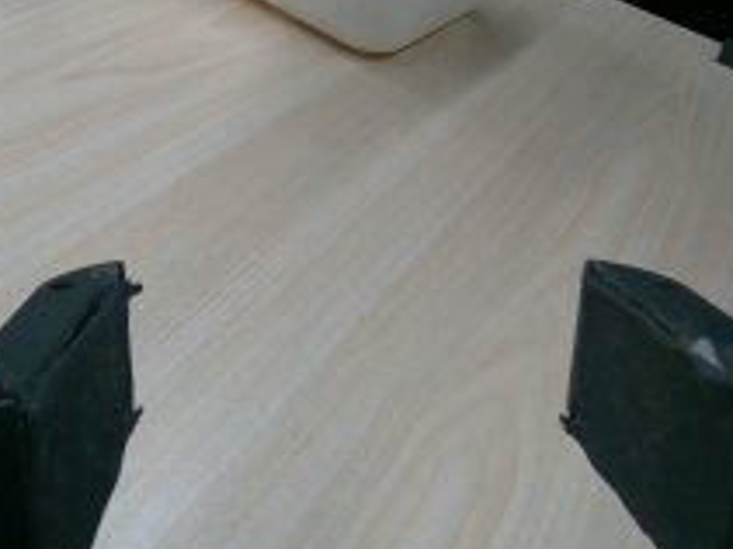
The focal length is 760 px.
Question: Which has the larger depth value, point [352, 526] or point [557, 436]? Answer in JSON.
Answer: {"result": "point [557, 436]"}

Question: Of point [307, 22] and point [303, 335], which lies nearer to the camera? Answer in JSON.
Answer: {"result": "point [303, 335]"}

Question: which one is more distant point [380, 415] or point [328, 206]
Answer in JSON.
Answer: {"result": "point [328, 206]"}

